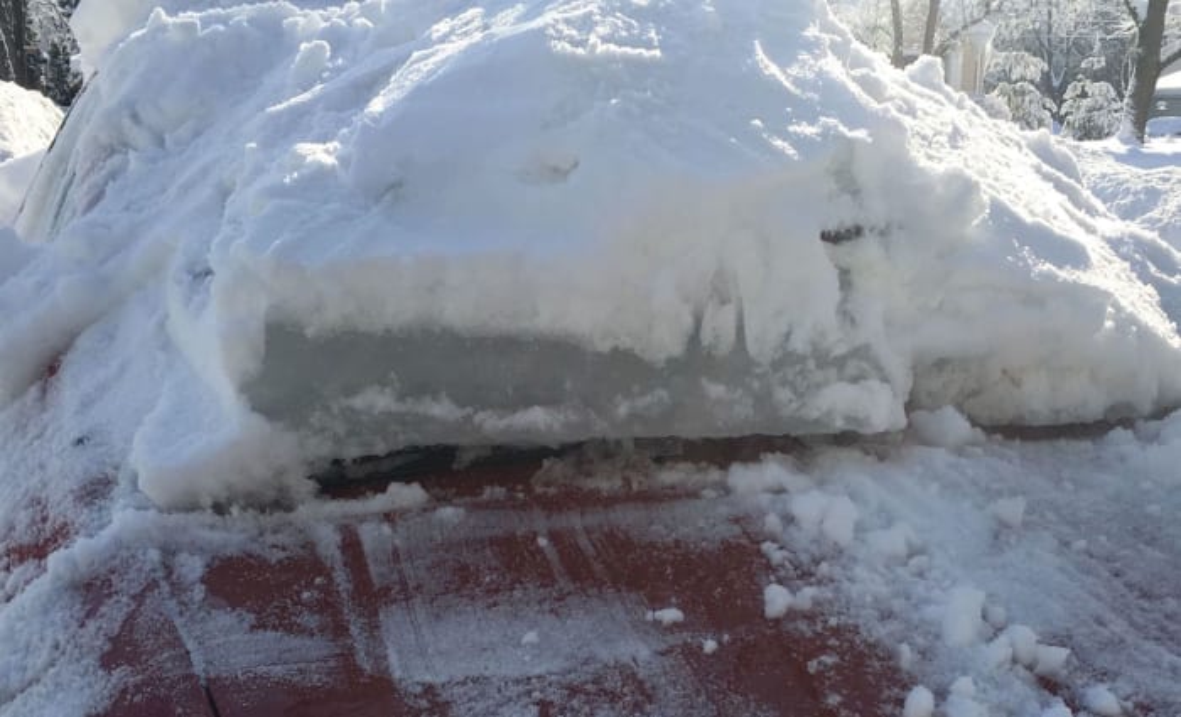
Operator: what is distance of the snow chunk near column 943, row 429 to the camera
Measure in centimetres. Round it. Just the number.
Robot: 186
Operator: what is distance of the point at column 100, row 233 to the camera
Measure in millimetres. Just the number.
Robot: 2337
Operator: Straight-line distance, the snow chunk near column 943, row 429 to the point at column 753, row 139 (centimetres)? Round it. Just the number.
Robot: 41
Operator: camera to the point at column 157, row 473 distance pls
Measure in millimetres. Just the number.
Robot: 1714
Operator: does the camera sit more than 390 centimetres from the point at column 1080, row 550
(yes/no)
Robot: no
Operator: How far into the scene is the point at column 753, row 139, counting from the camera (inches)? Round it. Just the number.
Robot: 71
